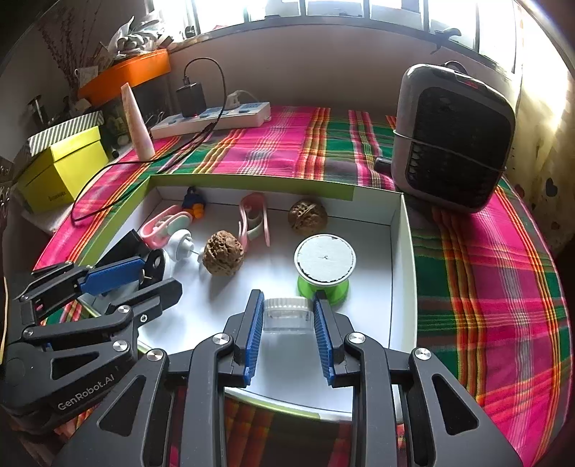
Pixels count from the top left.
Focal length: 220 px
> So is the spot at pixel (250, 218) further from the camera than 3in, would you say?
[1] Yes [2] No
1
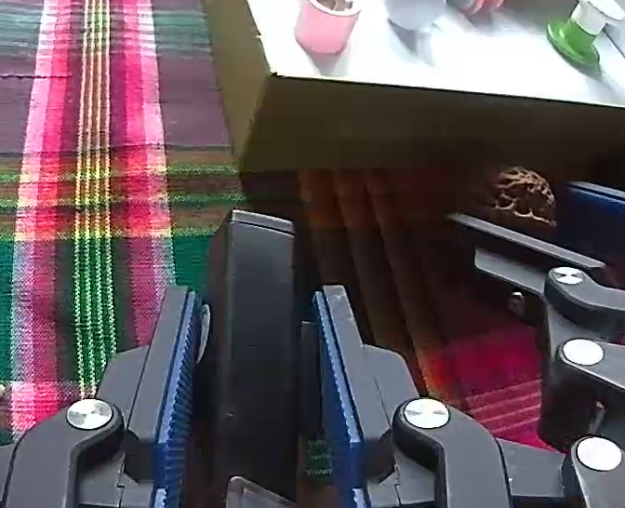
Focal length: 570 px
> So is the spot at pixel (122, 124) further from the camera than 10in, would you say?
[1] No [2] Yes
1
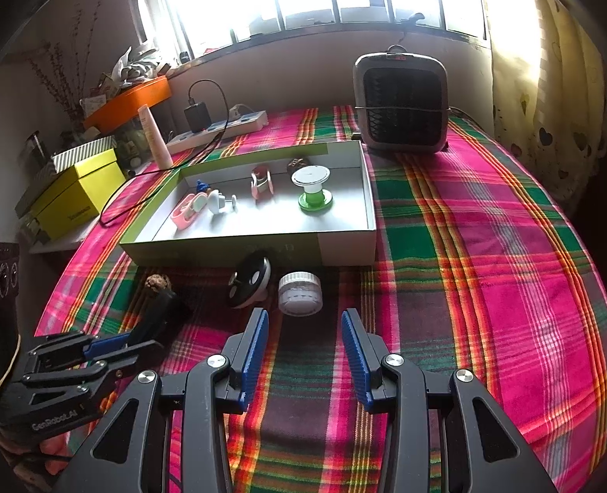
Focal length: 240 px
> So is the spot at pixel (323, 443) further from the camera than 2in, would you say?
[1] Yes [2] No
1
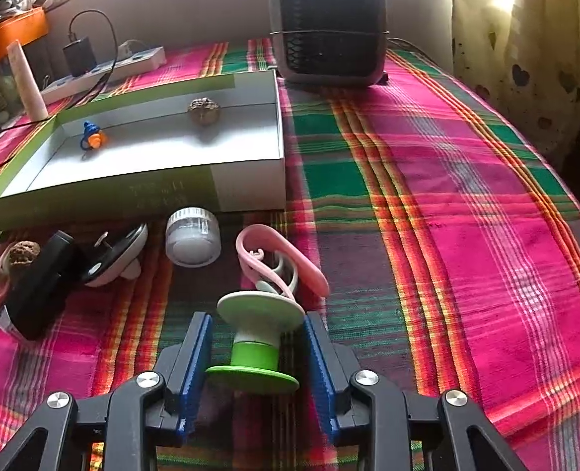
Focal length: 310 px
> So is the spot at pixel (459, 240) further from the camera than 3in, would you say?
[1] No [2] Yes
2
